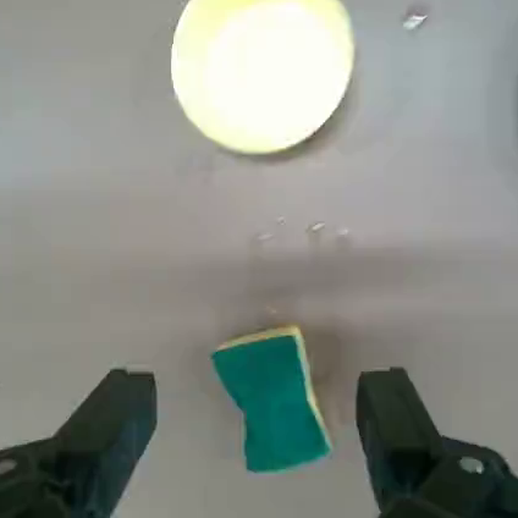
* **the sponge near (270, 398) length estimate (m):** 0.108
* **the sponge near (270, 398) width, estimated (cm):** 5.8
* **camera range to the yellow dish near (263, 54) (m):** 0.346
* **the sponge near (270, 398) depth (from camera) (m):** 0.358
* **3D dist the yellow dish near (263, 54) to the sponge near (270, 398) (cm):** 25.8
